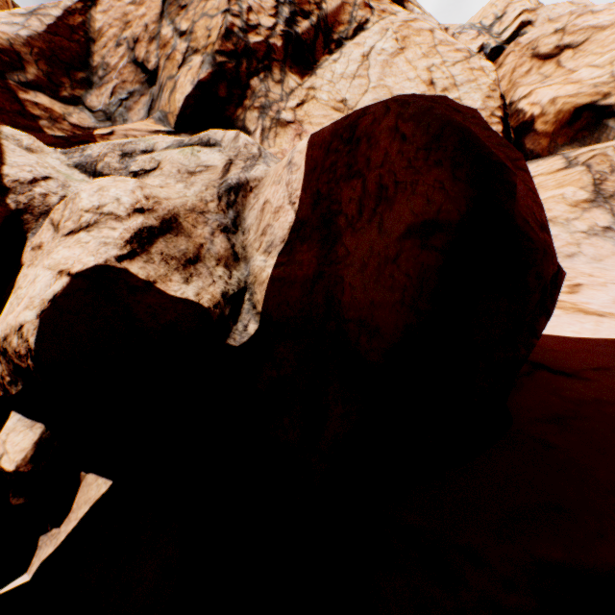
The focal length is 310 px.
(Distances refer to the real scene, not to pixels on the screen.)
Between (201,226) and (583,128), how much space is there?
1551cm

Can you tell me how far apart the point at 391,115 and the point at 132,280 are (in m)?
3.39

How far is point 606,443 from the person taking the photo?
286 centimetres

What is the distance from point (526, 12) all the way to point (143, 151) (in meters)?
24.6

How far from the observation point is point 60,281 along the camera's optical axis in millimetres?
3512

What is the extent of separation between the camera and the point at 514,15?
737 inches

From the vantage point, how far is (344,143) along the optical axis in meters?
3.80

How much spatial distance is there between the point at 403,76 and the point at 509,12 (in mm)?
10612

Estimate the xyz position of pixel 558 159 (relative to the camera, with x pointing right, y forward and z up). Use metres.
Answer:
(9.69, 11.86, 5.69)

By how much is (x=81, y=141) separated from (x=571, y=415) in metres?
14.2

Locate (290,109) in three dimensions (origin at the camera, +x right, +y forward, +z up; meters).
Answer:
(-0.78, 14.19, 9.16)

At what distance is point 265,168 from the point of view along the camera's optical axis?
18.1 ft

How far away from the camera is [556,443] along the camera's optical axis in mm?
2939

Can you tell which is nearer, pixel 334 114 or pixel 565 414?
pixel 565 414

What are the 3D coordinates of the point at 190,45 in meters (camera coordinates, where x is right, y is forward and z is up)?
(-5.47, 14.40, 12.26)

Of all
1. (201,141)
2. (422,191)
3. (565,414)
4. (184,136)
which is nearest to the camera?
(422,191)

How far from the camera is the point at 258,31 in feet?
46.6

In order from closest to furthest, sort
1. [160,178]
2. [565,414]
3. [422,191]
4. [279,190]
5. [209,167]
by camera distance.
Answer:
1. [422,191]
2. [565,414]
3. [279,190]
4. [160,178]
5. [209,167]

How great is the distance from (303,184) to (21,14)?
2254 cm

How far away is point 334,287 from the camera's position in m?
3.28

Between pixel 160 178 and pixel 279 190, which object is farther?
pixel 160 178

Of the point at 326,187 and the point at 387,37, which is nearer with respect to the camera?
the point at 326,187

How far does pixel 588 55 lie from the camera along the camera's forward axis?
46.5 ft
